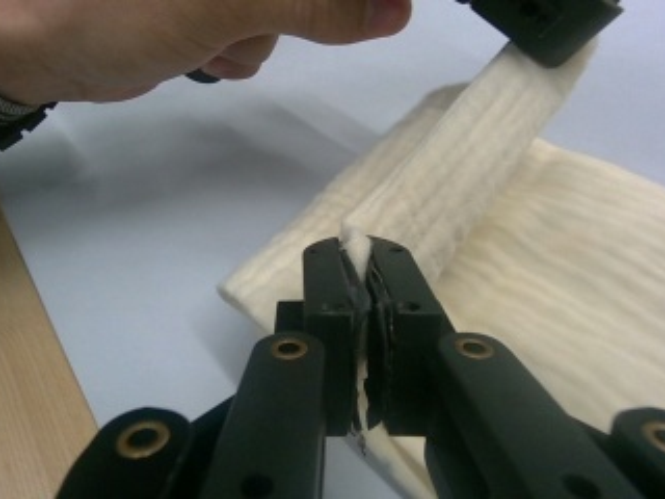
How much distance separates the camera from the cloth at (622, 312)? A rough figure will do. About 16cm.
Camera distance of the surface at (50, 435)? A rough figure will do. Around 16cm.
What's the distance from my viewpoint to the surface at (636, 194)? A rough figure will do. Estimated at 19cm.
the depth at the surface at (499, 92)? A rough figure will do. I'd estimate 13cm.
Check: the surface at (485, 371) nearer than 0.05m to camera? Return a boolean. False
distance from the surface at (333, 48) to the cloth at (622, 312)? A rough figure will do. approx 21cm
